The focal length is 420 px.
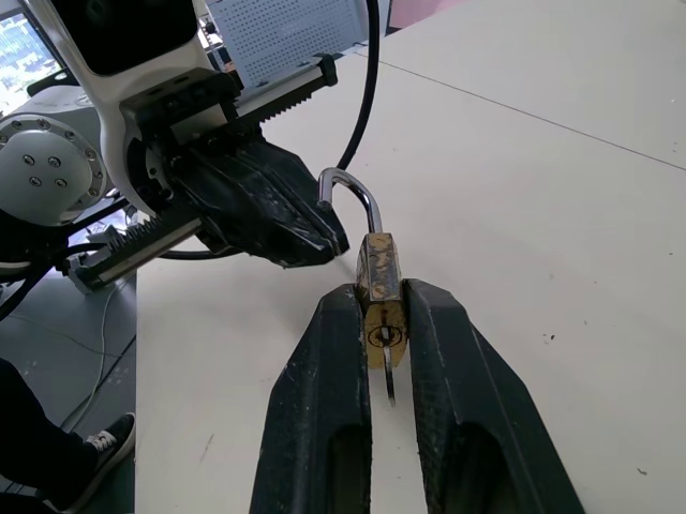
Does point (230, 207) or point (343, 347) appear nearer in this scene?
point (343, 347)

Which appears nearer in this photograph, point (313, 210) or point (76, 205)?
point (313, 210)

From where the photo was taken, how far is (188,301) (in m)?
0.33

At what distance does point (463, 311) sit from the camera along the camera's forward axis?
0.08 metres

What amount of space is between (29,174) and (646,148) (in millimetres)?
387

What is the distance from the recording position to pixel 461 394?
6.2 cm

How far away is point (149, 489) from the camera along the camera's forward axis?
22.0 cm

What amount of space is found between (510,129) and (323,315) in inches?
13.90

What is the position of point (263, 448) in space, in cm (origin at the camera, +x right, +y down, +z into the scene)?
(-1.1, 2.7, 6.0)

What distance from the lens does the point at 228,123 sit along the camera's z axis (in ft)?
0.50

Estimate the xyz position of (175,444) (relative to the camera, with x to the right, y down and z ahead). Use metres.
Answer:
(-0.091, 0.106, 0.235)

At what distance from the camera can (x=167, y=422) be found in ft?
0.81

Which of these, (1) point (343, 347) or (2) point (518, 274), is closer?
(1) point (343, 347)

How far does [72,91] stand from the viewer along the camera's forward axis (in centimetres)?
20.3

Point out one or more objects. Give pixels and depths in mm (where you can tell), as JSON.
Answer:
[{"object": "brass padlock", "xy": [378, 282], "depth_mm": 96}, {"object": "thin key", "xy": [388, 380]}]

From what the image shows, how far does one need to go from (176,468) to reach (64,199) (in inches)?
6.05

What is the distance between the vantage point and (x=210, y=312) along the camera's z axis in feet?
1.01

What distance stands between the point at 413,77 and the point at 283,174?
45.0 centimetres
